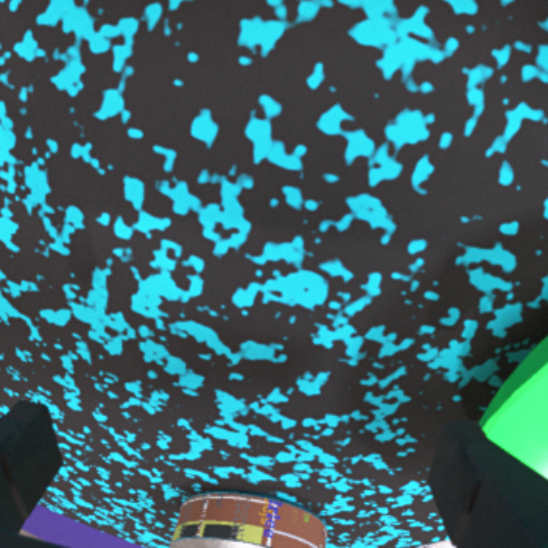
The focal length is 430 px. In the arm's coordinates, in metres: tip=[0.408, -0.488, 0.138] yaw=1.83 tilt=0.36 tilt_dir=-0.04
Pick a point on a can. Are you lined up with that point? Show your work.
Can: pixel (246, 522)
Going straight down, the gripper lands at: (267, 331)
Offset right in the picture ~ -0.008 m
Offset up in the picture ~ -0.111 m
Picture right, in the arm's axes = (cos(yaw), sin(yaw)) = (cos(1.83), sin(1.83)) = (-0.256, 0.967)
Picture up, in the arm's axes = (-sin(yaw), cos(yaw)) = (-0.967, -0.256)
Move = offset right * picture right + offset up * picture up = -0.008 * (-0.256, 0.967) + (-0.111) * (-0.967, -0.256) = (0.109, 0.021) m
New position = tip + move = (0.408, -0.488) + (0.109, 0.021) = (0.517, -0.467) m
Length of the move = sqrt(0.109**2 + 0.021**2) = 0.111 m
Lined up (within 0.02 m)? 0.111 >= 0.02, so no
